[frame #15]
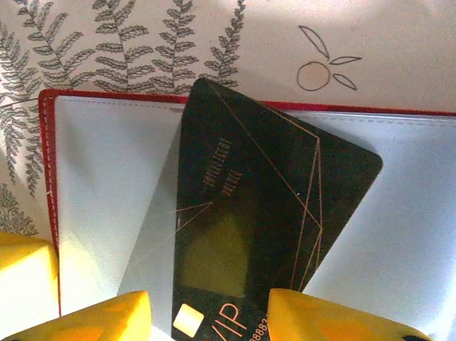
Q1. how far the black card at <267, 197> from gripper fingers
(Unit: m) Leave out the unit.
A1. 0.037

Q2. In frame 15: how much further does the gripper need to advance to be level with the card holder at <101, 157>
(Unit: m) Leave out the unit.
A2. 0.033

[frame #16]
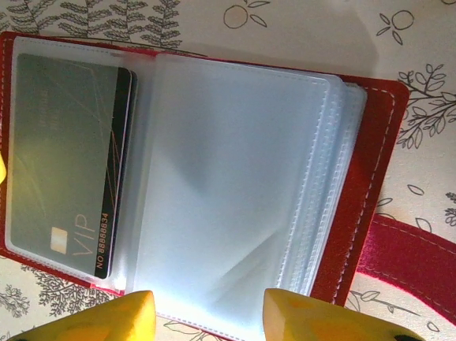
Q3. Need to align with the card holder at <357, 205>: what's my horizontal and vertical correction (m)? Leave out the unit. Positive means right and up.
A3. (+0.049, +0.024)

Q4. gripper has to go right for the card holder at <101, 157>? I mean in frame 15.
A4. no

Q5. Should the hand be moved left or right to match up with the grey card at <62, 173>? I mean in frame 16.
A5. left

